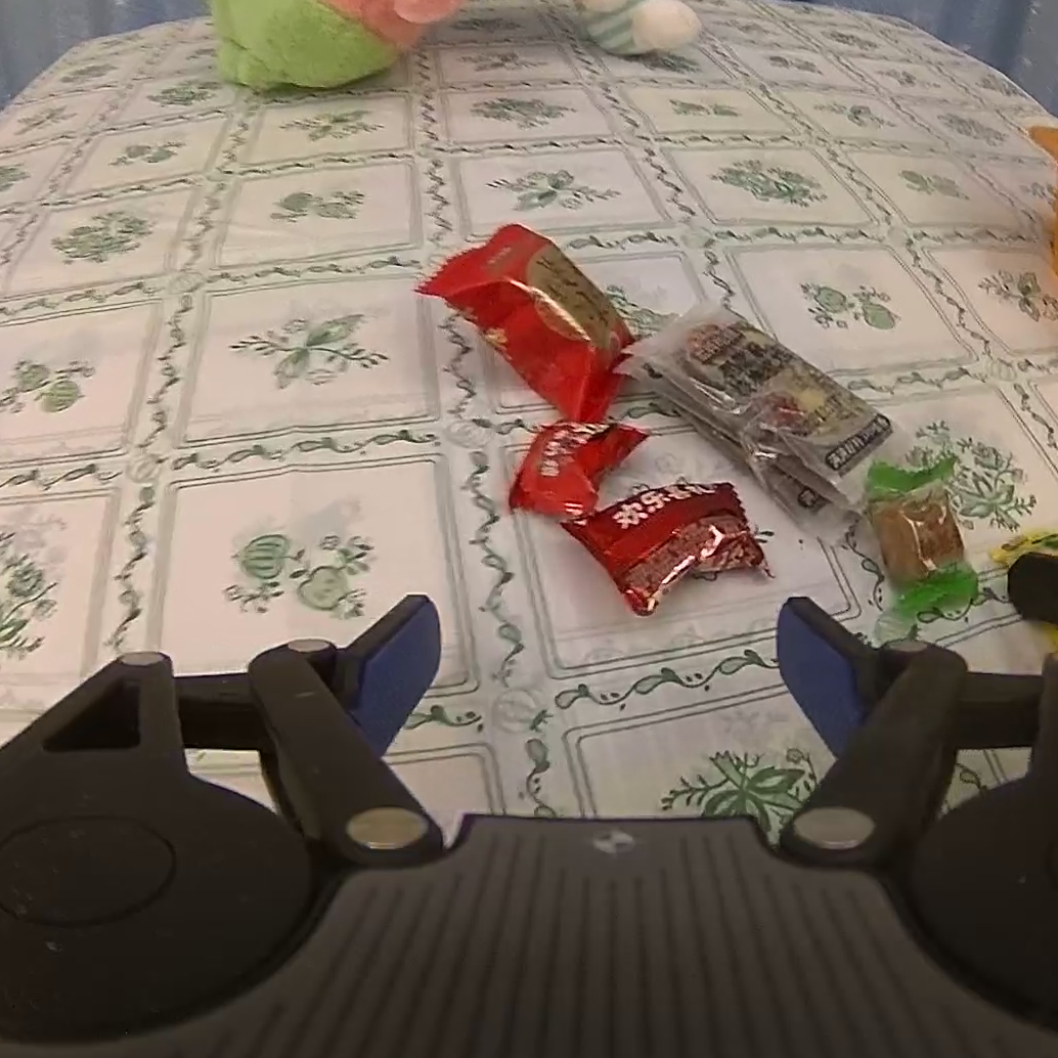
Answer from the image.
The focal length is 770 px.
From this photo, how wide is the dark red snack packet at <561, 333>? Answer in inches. Looks like 1.3in.
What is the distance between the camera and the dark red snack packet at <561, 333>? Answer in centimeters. That's 21.7cm.
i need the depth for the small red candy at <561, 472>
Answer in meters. Roughly 0.196m.
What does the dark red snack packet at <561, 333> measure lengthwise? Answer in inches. close to 2.4in
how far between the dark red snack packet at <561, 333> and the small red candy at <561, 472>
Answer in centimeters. 4.3cm
